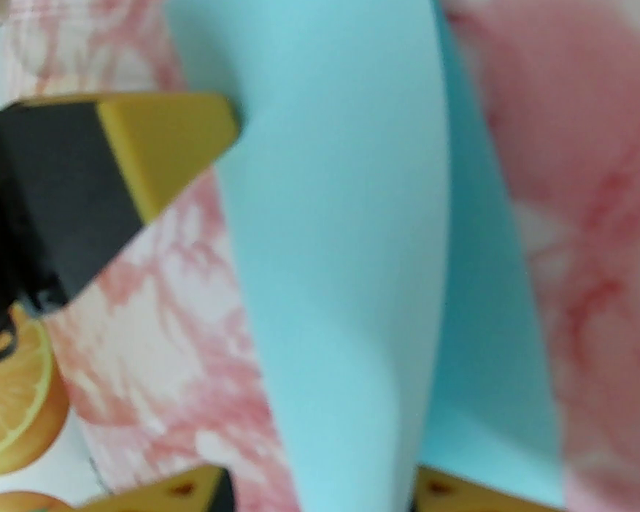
Relative to the camera, the paper seen at (341, 205) sits at a depth of 11.7 centimetres.
In camera coordinates, point (389, 201) has a depth of 10.6 centimetres.
The depth of point (289, 206) is 13.2 centimetres.
From the lens, point (460, 104) is about 8.9 centimetres away.
Judging by eye, point (87, 258) is 12.1 centimetres from the camera.
The image puts point (312, 67) at a depth of 11.3 centimetres.
